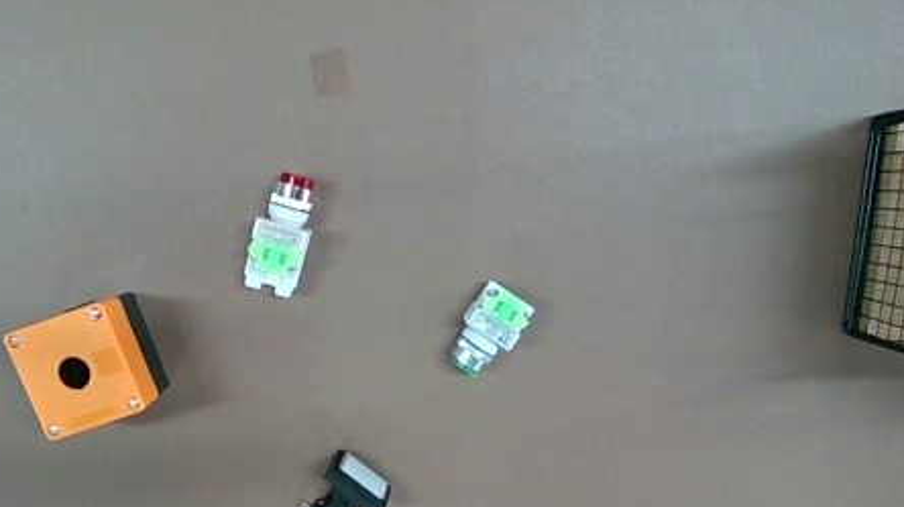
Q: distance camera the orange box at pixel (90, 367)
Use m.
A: I'd estimate 0.518 m.
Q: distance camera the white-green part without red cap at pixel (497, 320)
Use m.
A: I'd estimate 0.550 m.
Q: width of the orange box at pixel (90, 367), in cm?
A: The orange box at pixel (90, 367): about 8.9 cm.
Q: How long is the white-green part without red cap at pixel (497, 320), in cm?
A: 6.6 cm, roughly.
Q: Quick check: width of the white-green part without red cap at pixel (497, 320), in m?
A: Around 0.038 m, I'd say.
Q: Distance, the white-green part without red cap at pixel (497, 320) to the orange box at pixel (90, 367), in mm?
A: Around 275 mm, point to point.
